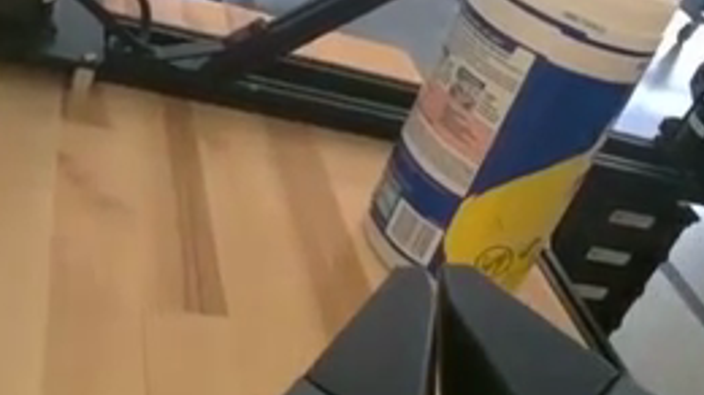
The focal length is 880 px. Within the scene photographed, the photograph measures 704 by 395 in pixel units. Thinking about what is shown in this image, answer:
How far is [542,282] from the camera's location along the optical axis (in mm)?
586

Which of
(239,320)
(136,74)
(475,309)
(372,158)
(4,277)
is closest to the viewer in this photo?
(475,309)

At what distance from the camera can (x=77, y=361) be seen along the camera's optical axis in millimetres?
387

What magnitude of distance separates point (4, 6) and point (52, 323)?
242mm

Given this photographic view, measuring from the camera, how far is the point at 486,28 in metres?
0.458

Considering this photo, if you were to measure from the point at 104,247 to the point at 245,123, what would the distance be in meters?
0.187

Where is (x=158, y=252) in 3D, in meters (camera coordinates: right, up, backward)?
(-0.102, -0.029, -0.467)

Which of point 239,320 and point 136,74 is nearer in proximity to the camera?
point 239,320

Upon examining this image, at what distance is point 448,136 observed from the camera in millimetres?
485

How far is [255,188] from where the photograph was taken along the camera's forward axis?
55.1 cm

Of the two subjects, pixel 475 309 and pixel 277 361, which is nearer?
pixel 475 309

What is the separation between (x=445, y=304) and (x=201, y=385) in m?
0.326

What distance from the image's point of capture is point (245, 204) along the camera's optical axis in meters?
0.533

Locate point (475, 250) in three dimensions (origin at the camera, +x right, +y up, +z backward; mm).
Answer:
(70, -29, -503)

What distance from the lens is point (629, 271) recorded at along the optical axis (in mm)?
813

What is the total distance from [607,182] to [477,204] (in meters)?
0.304

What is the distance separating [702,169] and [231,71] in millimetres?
440

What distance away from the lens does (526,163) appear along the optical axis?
47.3 centimetres

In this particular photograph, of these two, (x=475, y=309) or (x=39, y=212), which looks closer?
(x=475, y=309)

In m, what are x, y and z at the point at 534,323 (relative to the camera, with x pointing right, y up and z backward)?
(0.018, -0.012, -0.088)

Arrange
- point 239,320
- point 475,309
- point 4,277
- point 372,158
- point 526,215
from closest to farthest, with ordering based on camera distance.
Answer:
point 475,309, point 4,277, point 239,320, point 526,215, point 372,158

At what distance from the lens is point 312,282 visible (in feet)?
1.622

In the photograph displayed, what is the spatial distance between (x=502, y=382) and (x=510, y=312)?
0.62 inches
